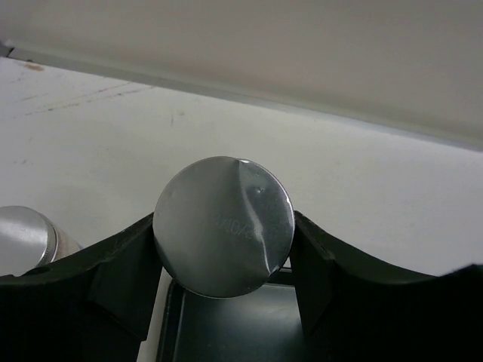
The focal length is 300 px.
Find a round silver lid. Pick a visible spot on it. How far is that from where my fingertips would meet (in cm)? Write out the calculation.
Where the fingertips would meet: pixel (226, 218), depth ≈ 14.9 cm
Round silver lid: pixel (223, 222), depth ≈ 11.5 cm
Ahead = object depth - fingertip depth = 11.5 - 14.9 = -3.4 cm
Right of the fingertips ≈ 0.0 cm
Down from the fingertips ≈ -0.2 cm
Straight-line distance = sqrt(ahead^2 + right^2 + down^2) = sqrt((-3.4)^2 + 0.0^2 + (-0.2)^2) = 3.4 cm
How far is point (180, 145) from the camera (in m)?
0.421
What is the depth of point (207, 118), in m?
0.450
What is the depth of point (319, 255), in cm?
8.9
